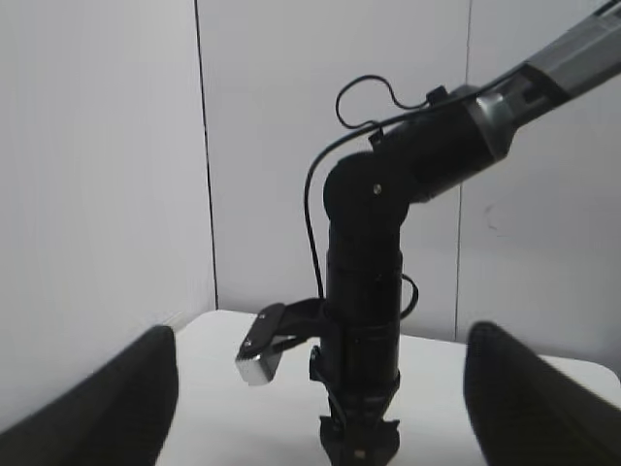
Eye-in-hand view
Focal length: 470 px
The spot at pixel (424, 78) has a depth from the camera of 0.64 meters.
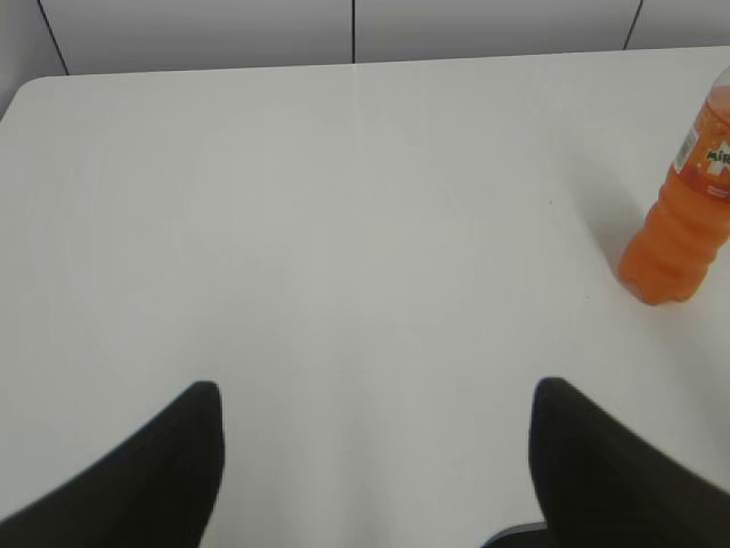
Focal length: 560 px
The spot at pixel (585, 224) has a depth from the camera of 0.48 meters.
